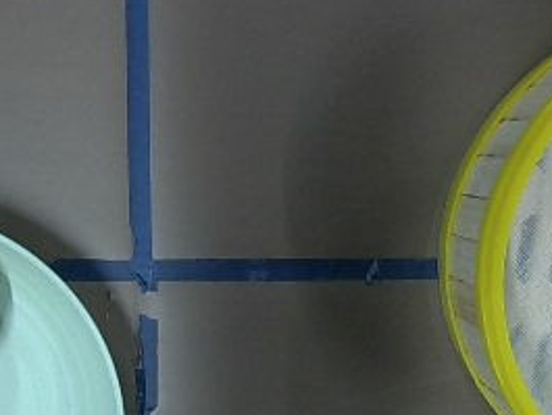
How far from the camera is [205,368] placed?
453 mm

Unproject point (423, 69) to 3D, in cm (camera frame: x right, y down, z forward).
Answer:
(6.6, -6.1, 45.1)

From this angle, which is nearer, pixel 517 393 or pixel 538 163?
pixel 517 393

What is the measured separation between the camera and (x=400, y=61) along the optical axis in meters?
0.450

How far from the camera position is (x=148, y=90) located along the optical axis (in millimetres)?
441

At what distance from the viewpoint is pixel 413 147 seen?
0.453m

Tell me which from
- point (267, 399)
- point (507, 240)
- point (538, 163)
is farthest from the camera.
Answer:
point (267, 399)

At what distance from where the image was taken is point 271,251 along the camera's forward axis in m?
0.451

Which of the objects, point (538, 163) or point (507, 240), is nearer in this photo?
point (507, 240)

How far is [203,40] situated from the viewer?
17.39 inches

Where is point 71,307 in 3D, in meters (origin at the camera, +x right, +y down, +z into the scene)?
(-0.090, 0.044, 0.421)

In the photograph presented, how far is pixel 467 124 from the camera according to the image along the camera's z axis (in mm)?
454

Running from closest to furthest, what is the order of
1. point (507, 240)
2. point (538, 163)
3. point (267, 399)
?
point (507, 240)
point (538, 163)
point (267, 399)

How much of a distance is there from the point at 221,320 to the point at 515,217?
139 millimetres

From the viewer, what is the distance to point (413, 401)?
0.462 metres

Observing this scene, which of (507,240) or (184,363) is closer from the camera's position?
(507,240)

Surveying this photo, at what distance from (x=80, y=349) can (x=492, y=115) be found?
0.697ft

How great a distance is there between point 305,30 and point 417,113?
63 mm

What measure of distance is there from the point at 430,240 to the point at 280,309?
76 millimetres

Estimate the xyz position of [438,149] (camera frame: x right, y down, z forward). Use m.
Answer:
(0.074, -0.026, 0.454)

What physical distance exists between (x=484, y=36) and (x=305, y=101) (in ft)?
0.277

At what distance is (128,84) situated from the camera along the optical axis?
0.440 metres
